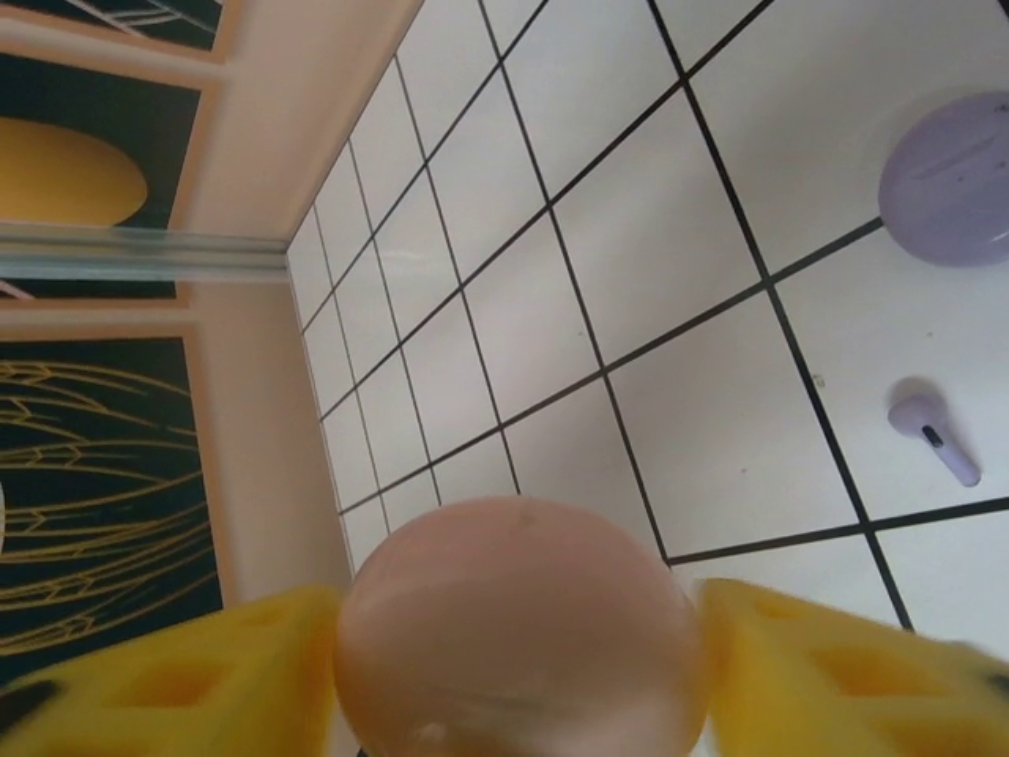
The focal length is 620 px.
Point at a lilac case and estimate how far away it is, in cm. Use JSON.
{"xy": [949, 196], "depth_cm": 18.3}
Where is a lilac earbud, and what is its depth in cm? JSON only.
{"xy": [934, 434], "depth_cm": 19.6}
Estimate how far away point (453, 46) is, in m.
0.411
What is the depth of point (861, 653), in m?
0.070
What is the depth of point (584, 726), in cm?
7.9
